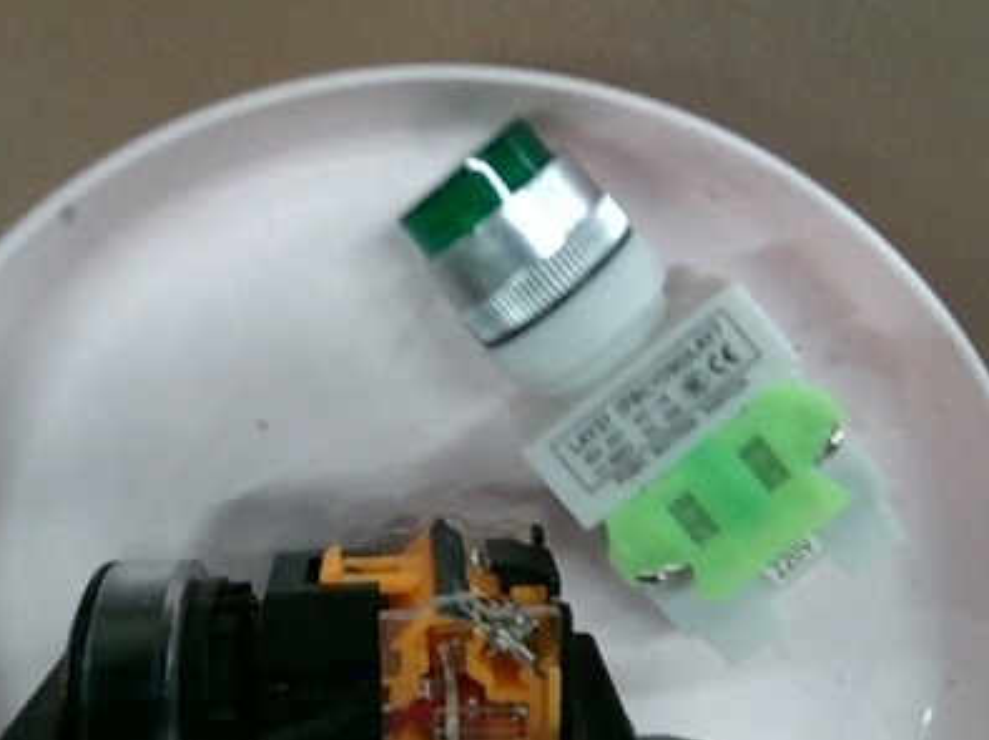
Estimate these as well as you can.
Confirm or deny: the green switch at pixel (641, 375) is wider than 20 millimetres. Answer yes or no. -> yes
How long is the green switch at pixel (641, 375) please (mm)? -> around 76 millimetres
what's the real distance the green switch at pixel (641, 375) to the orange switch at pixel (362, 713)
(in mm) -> Roughly 58 millimetres.
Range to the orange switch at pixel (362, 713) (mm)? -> Looks like 127 millimetres.
